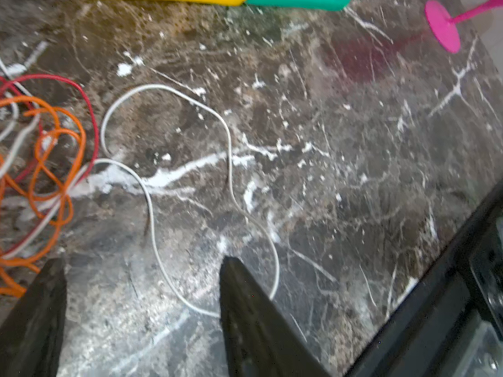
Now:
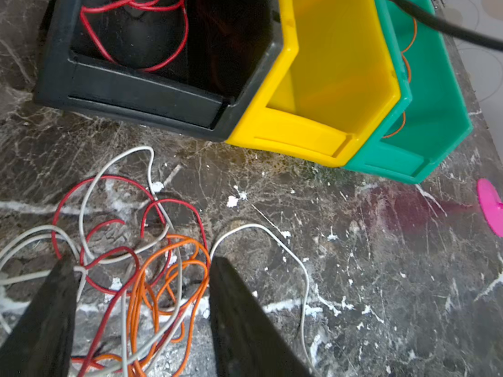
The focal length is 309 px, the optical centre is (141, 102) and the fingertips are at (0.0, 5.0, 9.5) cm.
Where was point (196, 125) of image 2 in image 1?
out of view
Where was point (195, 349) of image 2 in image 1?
[97, 226]
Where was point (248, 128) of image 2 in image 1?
out of view
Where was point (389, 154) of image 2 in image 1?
out of view
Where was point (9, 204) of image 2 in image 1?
out of view
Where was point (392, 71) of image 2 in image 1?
out of view
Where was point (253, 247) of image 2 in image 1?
[158, 111]
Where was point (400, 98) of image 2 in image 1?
out of view
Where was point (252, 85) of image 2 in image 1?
out of view
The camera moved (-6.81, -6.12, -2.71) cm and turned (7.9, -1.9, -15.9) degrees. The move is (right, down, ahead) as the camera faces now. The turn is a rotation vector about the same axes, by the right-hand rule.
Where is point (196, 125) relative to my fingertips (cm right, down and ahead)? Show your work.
In image 1: out of view, so can't triangulate
Depth ≈ 18.2 cm
Right of the camera = (x - centre x) × depth / focal length = (196 - 141) × 18.2 / 309 = 3.2 cm
Down from the camera = (y - centre y) × depth / focal length = (125 - 102) × 18.2 / 309 = 1.4 cm
Offset = (right, down, depth) - fingertips = (3.2, 1.4, 18.2) - (0.0, 5.0, 9.5) = (3.2, -3.6, 8.7) cm
Between the fingers? no
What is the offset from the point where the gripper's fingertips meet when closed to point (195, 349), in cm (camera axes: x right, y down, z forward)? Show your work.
In image 1: (97, 226)
Lens distortion: small
With the camera's turn undone = (97, 226) rotated by (-7.9, 1.9, 15.9) degrees = (65, 260)
Shift in x = 65 - 195 = -130 px
Pixels from centre = 65 - 141 = -76 px
Depth = (focal length × move right - pixels from centre × move ahead) / shift = (309 × (-6.81) - (-76) × (-2.71)) / (-130) = (-2104.29 - 205.96) / (-130) = -2310.25 / (-130) = 17.8 cm
Right of the camera ≈ 3.1 cm
Down from the camera ≈ 13.4 cm
Offset = (right, down, depth) - fingertips = (3.1, 13.4, 17.8) - (0.0, 5.0, 9.5) = (3.1, 8.4, 8.3) cm
Between the fingers? no
